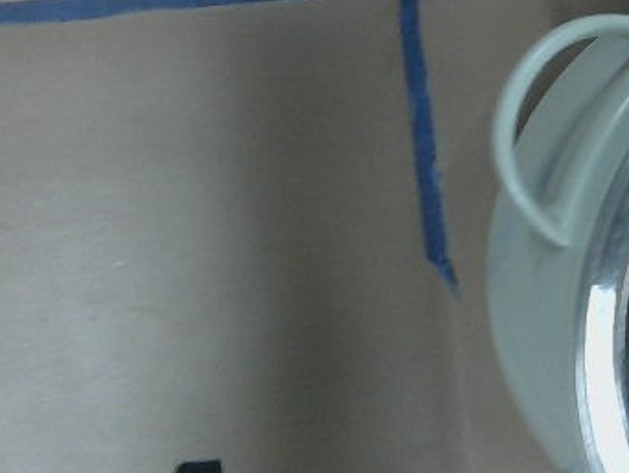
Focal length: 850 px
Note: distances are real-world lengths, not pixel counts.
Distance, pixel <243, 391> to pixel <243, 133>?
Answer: Best guess: 12.0 centimeters.
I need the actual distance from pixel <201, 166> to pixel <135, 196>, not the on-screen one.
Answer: Roughly 3.2 centimeters in a straight line.
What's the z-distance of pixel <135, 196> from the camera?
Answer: 39.3 centimeters from the camera.
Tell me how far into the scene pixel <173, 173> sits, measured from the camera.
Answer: The depth is 39.0 centimeters.
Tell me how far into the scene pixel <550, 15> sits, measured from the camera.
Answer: That's 36.7 centimeters.
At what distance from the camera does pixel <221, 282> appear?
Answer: Approximately 39.9 centimeters.
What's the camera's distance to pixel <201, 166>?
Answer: Close to 38.9 centimeters.
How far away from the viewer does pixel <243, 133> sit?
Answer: Around 38.5 centimeters.
